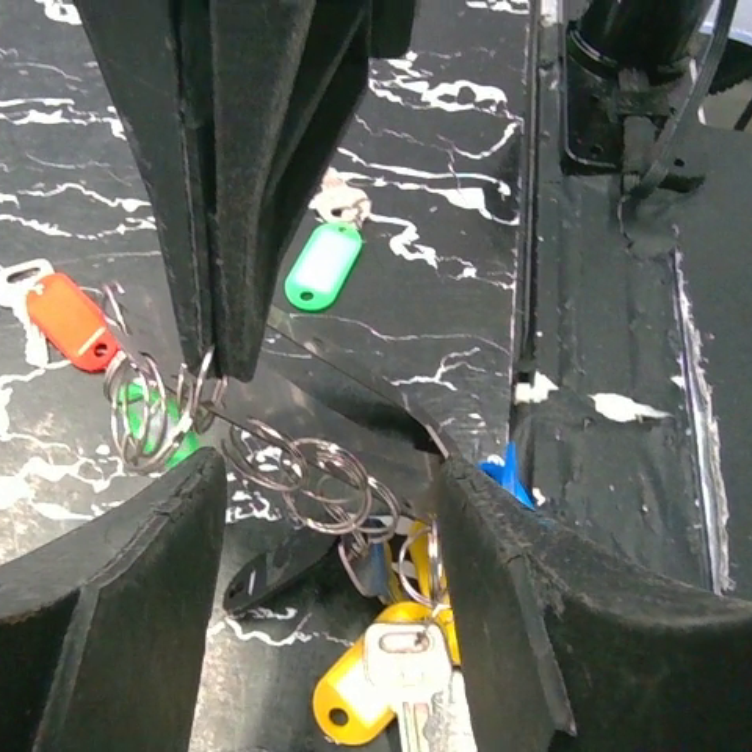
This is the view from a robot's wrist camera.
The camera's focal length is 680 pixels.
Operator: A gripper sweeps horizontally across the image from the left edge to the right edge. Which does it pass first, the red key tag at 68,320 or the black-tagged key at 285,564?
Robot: The red key tag.
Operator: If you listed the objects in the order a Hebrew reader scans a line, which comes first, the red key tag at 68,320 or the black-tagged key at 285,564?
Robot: The black-tagged key.
